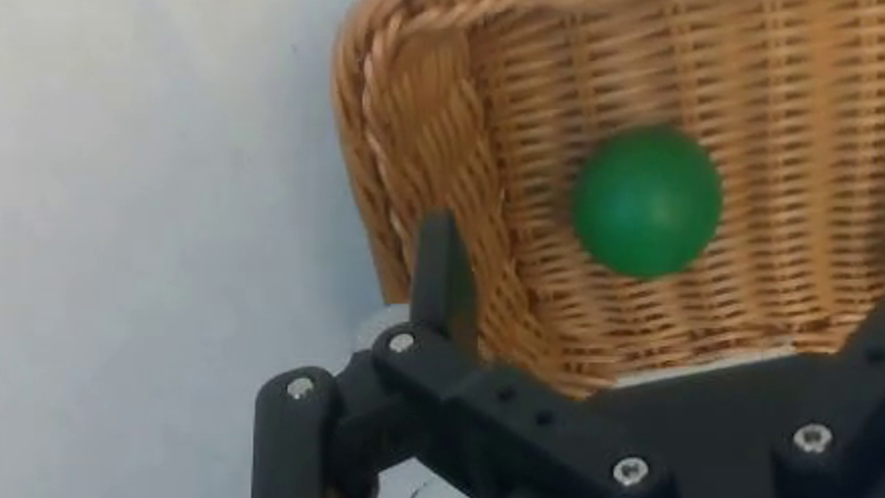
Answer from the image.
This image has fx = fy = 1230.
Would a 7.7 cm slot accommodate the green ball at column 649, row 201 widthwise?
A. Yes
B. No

A

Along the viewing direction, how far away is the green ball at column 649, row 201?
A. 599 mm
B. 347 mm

B

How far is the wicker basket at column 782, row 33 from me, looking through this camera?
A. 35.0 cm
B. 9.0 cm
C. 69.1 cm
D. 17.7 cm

A

